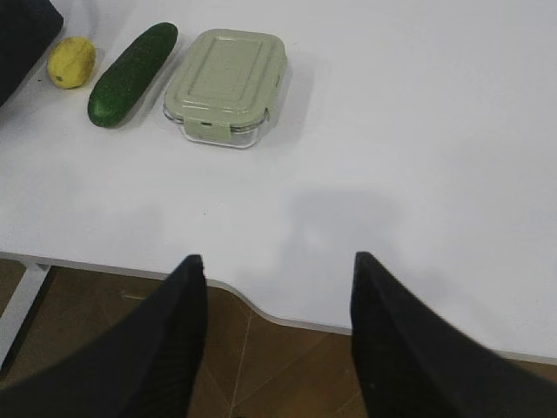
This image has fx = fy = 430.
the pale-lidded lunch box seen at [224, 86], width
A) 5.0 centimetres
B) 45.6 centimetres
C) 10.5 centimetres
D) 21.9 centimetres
C) 10.5 centimetres
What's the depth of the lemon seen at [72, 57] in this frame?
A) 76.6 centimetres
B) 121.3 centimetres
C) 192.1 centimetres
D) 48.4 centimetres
D) 48.4 centimetres
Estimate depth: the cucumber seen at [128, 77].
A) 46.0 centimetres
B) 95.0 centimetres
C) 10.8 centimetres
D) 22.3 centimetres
A) 46.0 centimetres
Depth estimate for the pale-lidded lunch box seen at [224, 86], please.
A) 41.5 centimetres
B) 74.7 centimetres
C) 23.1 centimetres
A) 41.5 centimetres
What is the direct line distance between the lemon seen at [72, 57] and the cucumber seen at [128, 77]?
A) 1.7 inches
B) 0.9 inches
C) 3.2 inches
C) 3.2 inches
